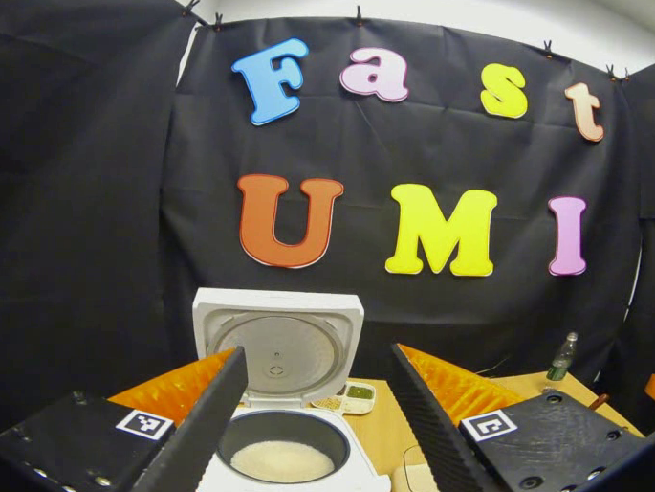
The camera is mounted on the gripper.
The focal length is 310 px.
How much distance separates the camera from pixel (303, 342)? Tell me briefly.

40.4 cm, roughly.

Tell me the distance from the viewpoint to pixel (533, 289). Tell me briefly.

The depth is 79.2 cm.

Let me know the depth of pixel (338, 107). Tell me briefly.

It's about 84.8 cm away.

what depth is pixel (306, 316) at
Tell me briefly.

38.6 cm from the camera.

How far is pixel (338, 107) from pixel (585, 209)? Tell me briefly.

That's roughly 88.4 cm.

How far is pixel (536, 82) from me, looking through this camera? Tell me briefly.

Somewhere near 72.6 cm.

